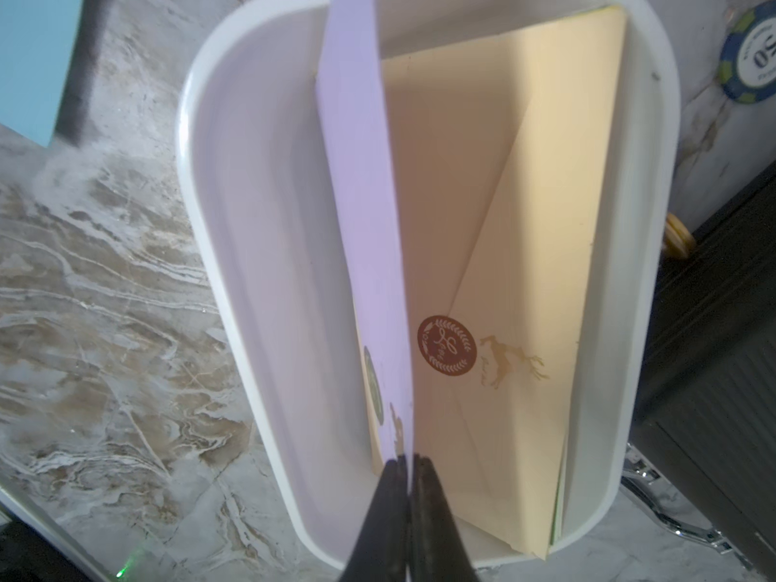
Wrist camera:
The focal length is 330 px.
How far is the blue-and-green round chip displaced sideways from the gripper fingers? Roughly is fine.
right 17 cm

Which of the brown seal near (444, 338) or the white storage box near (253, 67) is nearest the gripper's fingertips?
the brown seal

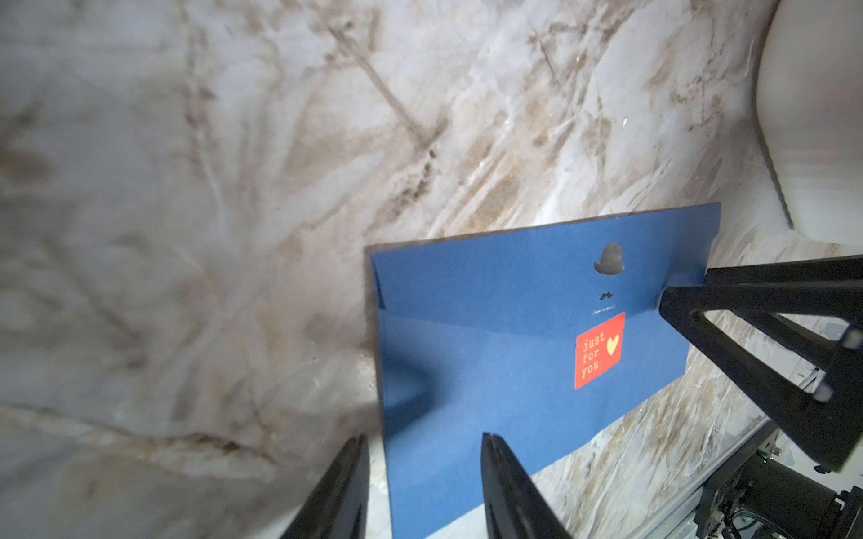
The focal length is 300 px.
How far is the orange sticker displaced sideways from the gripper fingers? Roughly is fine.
right 8 cm

